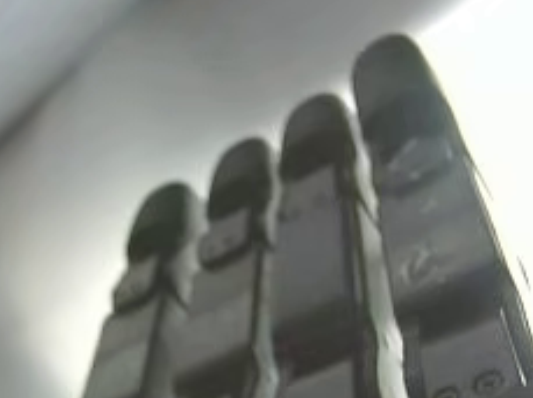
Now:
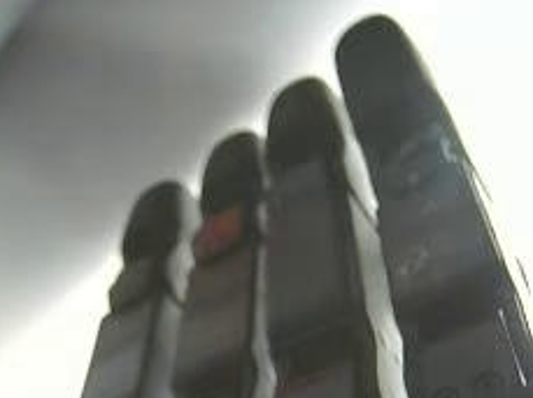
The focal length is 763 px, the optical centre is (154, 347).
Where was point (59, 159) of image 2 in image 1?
[231, 52]
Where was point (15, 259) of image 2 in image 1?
[170, 151]
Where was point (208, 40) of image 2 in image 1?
out of view
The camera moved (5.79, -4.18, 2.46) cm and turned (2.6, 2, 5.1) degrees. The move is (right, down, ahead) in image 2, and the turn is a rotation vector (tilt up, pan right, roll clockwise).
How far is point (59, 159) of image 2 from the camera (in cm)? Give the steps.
Match in image 1: (231, 52)
Lens distortion: small
Corrected for the turn = (231, 52) rotated by (-2.6, -2, -5.1) degrees = (179, 87)
Disparity in x = 179 − 59 = 120 px
Pixels from centre = 179 − 154 = 25 px
Depth = (focal length × move right − pixels from centre × move ahead) / disparity = (763 × 5.79 − 25 × 2.46) / 120 = (4417.77 − 61.5) / 120 = 4356.27 / 120 = 36.3 cm
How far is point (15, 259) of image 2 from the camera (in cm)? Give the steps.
Match in image 1: (170, 151)
Lens distortion: small
Corrected for the turn = (170, 151) rotated by (-2.6, -2, -5.1) degrees = (128, 188)
Disparity in x = 128 − 15 = 113 px
Pixels from centre = 128 − 154 = -26 px
Depth = (focal length × move right − pixels from centre × move ahead) / disparity = (763 × 5.79 − (-26) × 2.46) / 113 = (4417.77 − (-63.96)) / 113 = 4481.73 / 113 = 39.7 cm
